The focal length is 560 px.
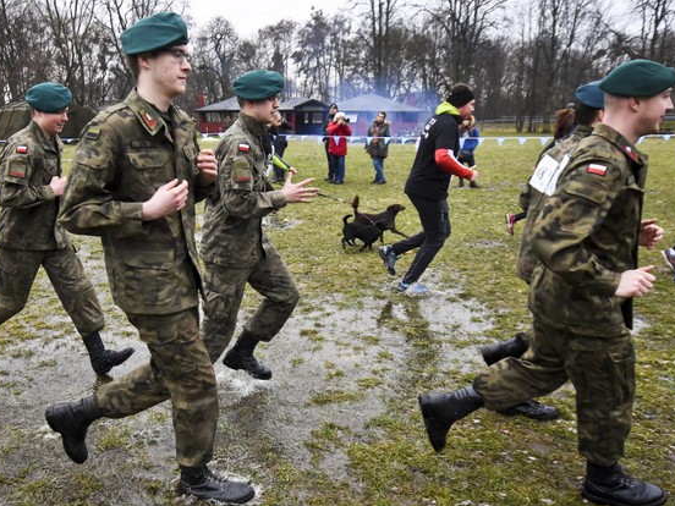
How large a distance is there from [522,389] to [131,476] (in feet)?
7.38

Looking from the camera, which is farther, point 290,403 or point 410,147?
point 410,147

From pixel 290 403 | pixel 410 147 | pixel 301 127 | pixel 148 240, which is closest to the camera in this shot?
pixel 148 240

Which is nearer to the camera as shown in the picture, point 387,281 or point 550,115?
point 387,281

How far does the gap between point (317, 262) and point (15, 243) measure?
4.65 m

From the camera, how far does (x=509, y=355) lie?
14.3 feet

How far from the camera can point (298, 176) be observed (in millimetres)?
17882

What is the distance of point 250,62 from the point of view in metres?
68.1

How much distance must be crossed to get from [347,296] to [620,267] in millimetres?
3935

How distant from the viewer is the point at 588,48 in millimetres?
54317

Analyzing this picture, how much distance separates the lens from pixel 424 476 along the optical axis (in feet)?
10.5

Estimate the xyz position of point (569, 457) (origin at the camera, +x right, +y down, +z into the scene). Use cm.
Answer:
(138, 124, 347)

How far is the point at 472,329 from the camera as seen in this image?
557cm

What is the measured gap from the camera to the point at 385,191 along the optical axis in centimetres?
1496

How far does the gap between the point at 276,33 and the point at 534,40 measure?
3227 cm

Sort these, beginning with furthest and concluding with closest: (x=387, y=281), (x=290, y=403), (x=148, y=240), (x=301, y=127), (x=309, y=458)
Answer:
(x=301, y=127) → (x=387, y=281) → (x=290, y=403) → (x=309, y=458) → (x=148, y=240)

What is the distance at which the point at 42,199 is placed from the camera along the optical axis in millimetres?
3751

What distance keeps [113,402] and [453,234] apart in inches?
303

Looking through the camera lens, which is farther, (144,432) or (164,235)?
(144,432)

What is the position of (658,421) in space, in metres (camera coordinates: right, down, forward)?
(2.11, 1.12, 3.89)

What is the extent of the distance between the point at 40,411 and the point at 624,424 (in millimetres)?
3633

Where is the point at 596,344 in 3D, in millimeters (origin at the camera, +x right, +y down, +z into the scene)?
(1227, 441, 2795)

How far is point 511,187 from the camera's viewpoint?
51.0 ft
